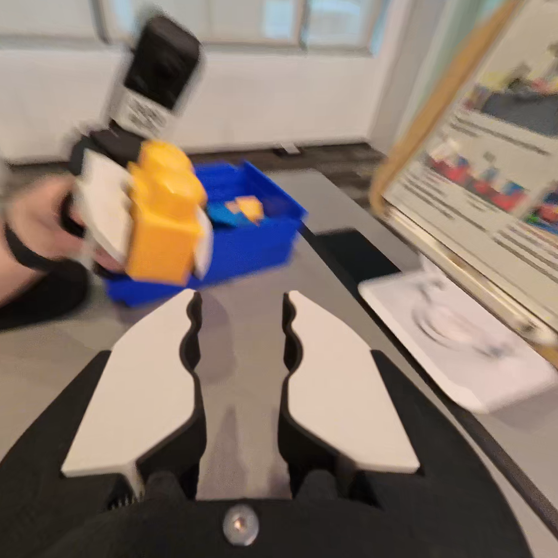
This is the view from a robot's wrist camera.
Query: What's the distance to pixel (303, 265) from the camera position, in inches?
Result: About 21.3 inches from the camera.
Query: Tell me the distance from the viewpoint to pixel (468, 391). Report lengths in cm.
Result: Close to 38.3 centimetres.
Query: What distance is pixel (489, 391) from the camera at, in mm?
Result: 388 millimetres, roughly.
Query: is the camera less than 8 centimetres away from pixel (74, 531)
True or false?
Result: True.
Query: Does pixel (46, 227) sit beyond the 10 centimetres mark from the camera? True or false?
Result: True.
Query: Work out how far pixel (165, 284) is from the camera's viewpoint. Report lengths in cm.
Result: Roughly 41.6 centimetres from the viewpoint.
